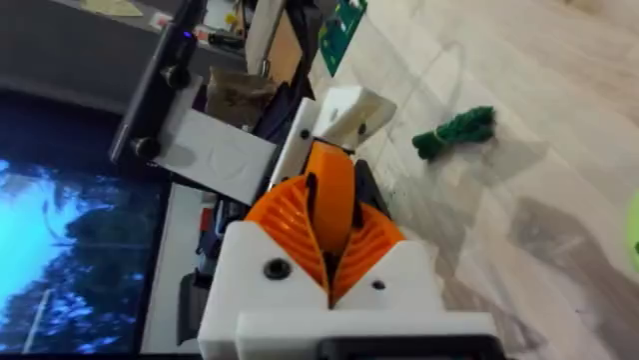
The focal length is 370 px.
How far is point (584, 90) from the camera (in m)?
0.274
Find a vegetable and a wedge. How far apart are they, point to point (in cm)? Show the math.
Vegetable: at (454, 131), depth ≈ 36.2 cm
Wedge: at (329, 204), depth ≈ 17.6 cm
Difference in the image plane ≈ 13.9 cm
Depth difference = 36.2 − 17.6 = 18.6 cm
Distance = √(difference in the image plane² + depth difference²) = √(13.9² + 18.6²) = 23.2 cm
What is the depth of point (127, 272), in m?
3.408
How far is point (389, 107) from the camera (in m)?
0.260
